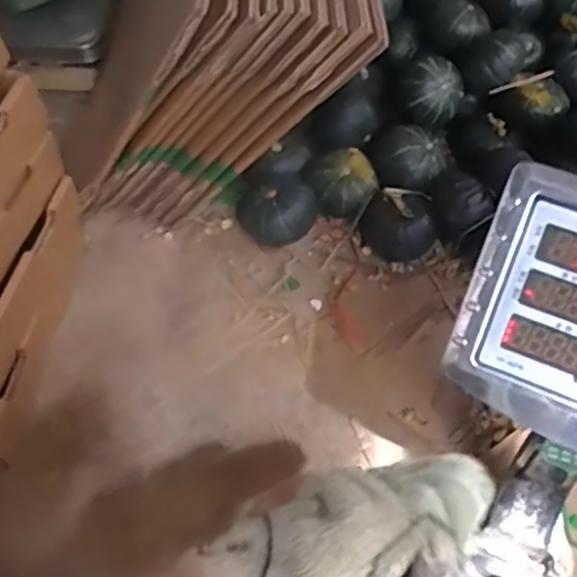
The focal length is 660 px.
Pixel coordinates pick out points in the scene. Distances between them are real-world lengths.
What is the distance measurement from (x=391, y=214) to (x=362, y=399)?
0.238m

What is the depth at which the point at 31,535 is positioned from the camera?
69.5 cm

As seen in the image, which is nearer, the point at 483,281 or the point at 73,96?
the point at 483,281

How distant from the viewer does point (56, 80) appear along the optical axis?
1.001 metres

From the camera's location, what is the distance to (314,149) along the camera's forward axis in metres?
0.916

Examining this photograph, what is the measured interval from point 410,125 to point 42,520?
2.076ft

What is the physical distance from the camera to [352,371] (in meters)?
0.784

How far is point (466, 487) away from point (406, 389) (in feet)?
1.407

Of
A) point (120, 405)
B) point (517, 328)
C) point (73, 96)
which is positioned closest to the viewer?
point (517, 328)

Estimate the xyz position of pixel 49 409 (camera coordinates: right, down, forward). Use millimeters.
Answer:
(-255, 129, 760)

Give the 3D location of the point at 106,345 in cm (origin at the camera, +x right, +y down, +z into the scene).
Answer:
(-21.0, 6.3, 80.7)

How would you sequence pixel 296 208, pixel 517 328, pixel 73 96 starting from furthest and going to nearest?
1. pixel 73 96
2. pixel 296 208
3. pixel 517 328

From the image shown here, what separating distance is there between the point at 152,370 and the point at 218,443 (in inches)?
4.76

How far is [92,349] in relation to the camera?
31.55 inches

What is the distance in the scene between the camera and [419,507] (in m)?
0.302

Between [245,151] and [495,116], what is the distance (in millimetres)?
360

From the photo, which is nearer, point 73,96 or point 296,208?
point 296,208

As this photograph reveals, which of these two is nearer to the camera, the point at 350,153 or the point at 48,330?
the point at 48,330

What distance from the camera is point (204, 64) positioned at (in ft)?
2.397

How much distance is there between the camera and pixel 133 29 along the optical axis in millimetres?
945

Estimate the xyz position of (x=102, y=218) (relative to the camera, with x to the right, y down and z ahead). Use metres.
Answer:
(-0.248, -0.098, 0.920)

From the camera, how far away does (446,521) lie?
0.313 m

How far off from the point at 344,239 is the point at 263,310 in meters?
0.146
